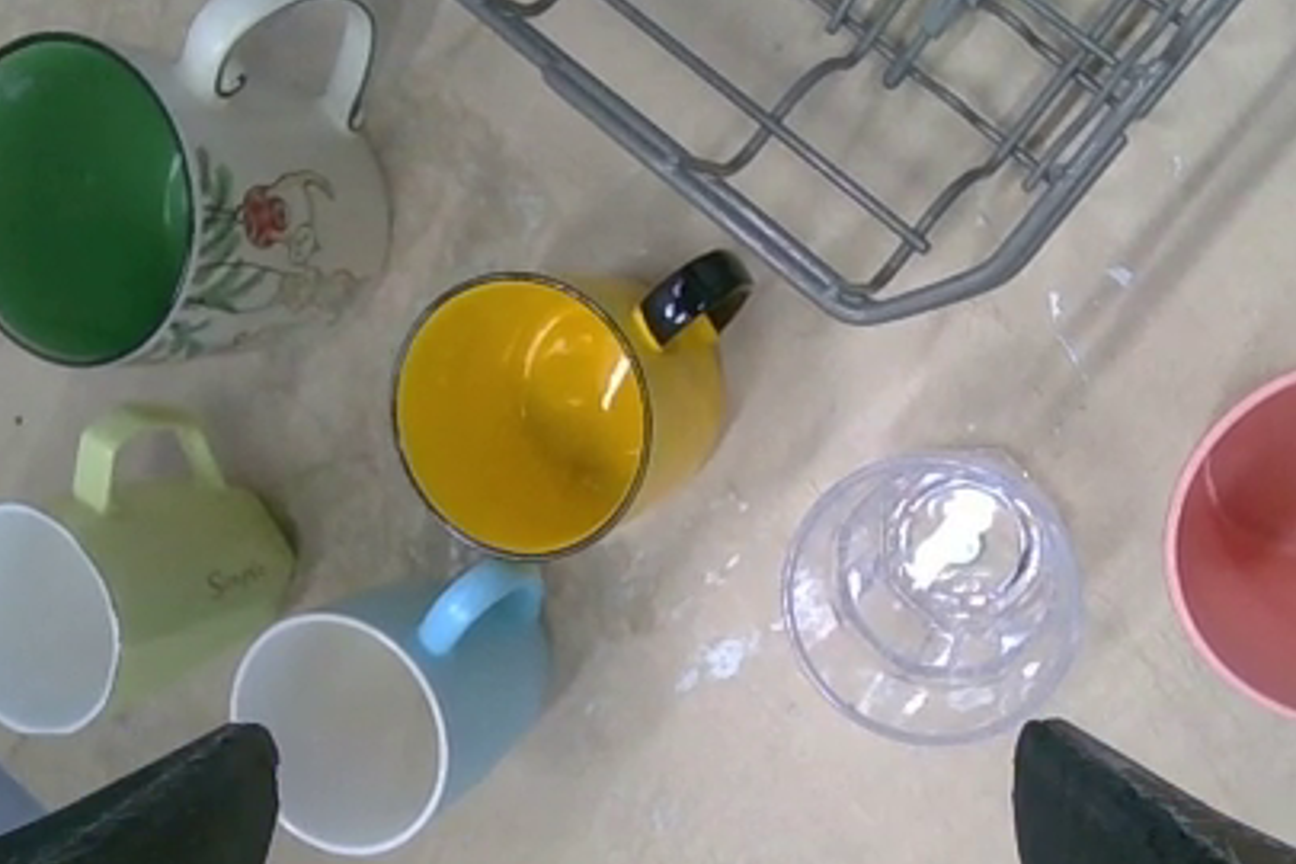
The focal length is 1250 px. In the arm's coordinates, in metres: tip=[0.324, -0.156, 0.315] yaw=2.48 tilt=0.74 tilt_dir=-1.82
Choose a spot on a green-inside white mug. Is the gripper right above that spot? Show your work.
Green-inside white mug: at (152, 193)
Where the gripper would land: (973, 475)
Gap right in the picture ≈ -0.301 m
Gap up in the picture ≈ 0.099 m
Picture right, in the arm's axes = (cos(yaw), sin(yaw)) = (cos(2.48), sin(2.48)) = (-0.789, 0.614)
Picture up, in the arm's axes = (-sin(yaw), cos(yaw)) = (-0.614, -0.789)
Move = gap right · picture right + gap up · picture up = -0.301 · (-0.789, 0.614) + 0.099 · (-0.614, -0.789) = (0.177, -0.263) m
New position = tip + move = (0.324, -0.156) + (0.177, -0.263) = (0.501, -0.419) m
Length of the move = √(0.177² + (-0.263)²) = 0.317 m
Lined up (within 0.02 m)? 0.317 ≥ 0.02, so no
